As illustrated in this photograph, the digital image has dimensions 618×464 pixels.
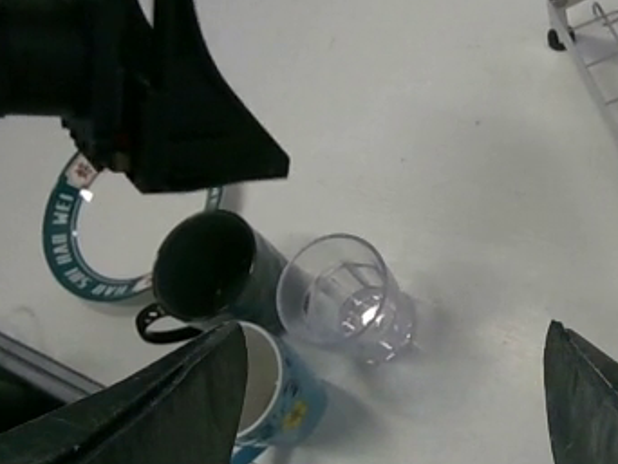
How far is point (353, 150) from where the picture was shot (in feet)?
2.123

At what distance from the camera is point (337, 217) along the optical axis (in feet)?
2.054

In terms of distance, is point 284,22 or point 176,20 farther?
point 284,22

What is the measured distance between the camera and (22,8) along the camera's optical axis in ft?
1.033

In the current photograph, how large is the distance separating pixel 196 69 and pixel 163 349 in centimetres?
36.2

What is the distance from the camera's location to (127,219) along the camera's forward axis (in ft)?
2.355

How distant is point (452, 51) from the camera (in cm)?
64.4

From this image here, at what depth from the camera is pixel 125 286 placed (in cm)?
67.8

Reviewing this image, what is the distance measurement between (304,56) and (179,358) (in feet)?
2.045

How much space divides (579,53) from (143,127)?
1.297ft

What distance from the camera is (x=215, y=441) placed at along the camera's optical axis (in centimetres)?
13.1

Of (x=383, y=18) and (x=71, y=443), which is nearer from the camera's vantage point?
(x=71, y=443)

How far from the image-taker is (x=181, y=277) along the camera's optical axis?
58.8 centimetres

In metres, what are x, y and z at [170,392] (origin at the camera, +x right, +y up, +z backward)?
(-0.020, -0.024, -0.109)

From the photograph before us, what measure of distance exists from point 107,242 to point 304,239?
0.206 m

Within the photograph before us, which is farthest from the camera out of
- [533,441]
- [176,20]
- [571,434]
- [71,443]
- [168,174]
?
[533,441]

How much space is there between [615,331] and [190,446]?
1.450ft

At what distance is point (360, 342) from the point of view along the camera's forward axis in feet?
1.695

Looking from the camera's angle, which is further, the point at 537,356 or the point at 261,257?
the point at 261,257

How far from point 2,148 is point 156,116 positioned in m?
0.578

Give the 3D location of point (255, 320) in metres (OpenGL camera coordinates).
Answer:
(-0.039, -0.068, -0.551)

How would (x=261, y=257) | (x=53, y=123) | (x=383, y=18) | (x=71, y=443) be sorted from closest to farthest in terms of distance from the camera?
(x=71, y=443)
(x=261, y=257)
(x=383, y=18)
(x=53, y=123)

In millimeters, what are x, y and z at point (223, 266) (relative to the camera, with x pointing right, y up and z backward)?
(-70, -29, -613)
